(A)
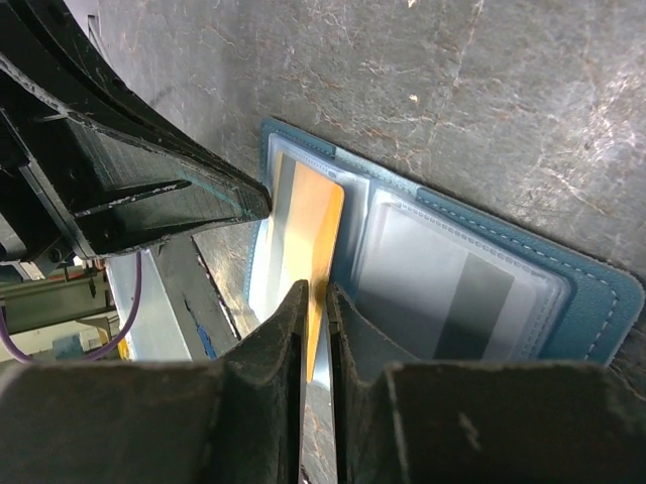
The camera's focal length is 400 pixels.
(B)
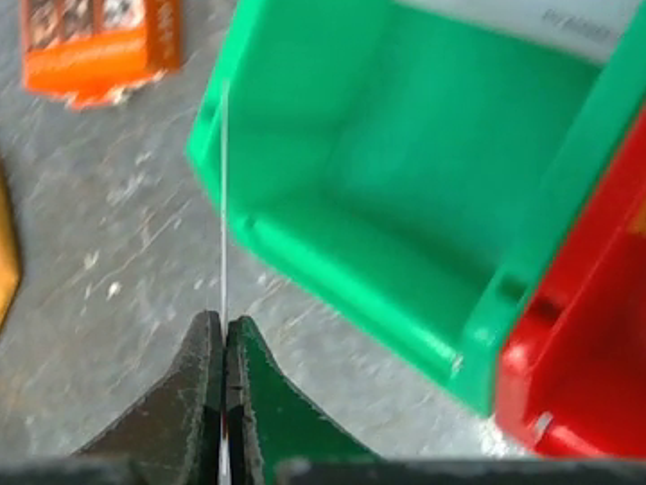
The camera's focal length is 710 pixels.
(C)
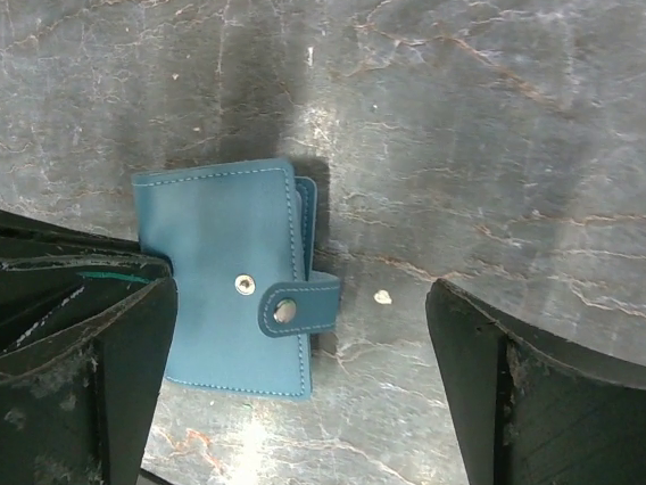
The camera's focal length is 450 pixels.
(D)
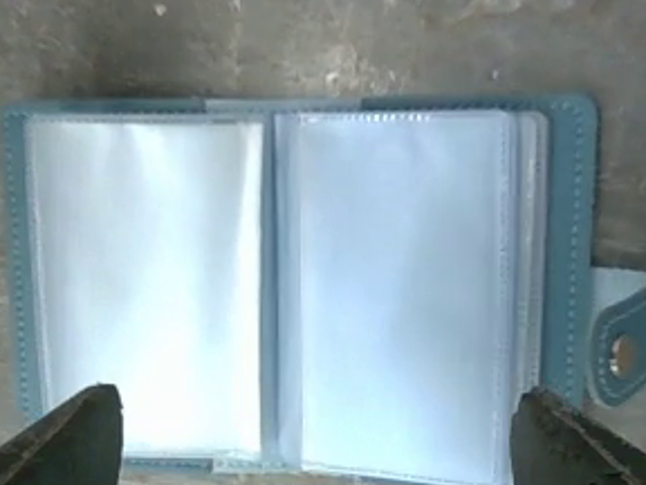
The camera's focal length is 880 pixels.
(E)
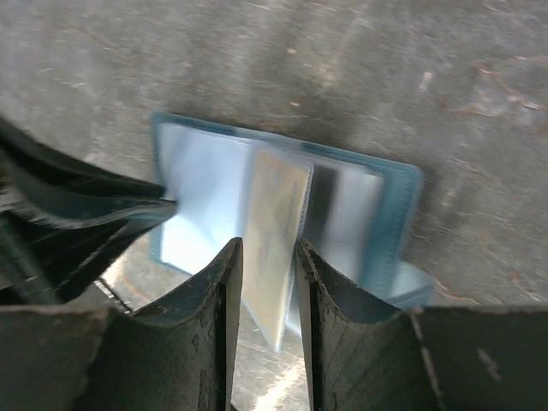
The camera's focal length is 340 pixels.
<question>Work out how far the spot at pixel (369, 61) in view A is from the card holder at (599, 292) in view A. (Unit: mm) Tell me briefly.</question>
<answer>approx 93 millimeters</answer>
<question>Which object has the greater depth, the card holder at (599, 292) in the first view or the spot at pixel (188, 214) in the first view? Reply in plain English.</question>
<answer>The spot at pixel (188, 214) in the first view, I'd say.</answer>
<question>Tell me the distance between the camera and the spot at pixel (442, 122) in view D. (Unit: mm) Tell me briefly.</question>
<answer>213 millimeters or so.</answer>
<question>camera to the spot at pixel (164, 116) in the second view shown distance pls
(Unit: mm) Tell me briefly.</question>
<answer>Looks like 351 millimeters.</answer>
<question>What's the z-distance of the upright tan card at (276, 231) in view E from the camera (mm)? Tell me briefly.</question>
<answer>It's about 162 millimeters away.</answer>
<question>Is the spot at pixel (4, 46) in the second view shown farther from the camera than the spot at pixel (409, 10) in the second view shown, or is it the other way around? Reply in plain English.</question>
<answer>Probably the spot at pixel (4, 46) in the second view shown.</answer>
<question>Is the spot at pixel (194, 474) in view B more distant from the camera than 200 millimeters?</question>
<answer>no</answer>
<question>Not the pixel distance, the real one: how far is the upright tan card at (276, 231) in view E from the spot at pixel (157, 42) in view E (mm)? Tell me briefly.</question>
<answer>That's roughly 135 millimeters.</answer>
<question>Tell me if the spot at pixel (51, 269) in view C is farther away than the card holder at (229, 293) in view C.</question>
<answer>no</answer>
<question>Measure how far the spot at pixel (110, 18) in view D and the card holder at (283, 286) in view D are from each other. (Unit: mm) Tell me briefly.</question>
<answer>Just about 91 millimeters.</answer>
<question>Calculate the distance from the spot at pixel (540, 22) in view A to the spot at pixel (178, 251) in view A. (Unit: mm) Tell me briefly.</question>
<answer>roughly 323 millimeters</answer>
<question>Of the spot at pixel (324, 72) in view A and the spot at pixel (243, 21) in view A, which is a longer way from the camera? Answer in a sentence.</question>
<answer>My answer is the spot at pixel (243, 21) in view A.</answer>
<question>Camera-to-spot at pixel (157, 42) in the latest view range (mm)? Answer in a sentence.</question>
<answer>The camera is 198 millimeters from the spot at pixel (157, 42) in the latest view.</answer>
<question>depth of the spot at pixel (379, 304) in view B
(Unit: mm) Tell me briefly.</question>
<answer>Depth: 242 millimeters.</answer>
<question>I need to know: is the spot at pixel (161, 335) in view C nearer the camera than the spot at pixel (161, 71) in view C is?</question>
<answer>yes</answer>
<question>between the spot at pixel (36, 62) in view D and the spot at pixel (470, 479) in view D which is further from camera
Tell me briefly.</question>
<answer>The spot at pixel (36, 62) in view D, I'd say.</answer>
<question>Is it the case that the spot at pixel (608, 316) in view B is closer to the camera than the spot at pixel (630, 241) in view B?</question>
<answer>no</answer>
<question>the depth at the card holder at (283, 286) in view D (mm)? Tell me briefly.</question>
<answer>232 millimeters, roughly.</answer>
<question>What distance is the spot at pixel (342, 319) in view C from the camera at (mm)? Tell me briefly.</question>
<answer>I'd estimate 199 millimeters.</answer>
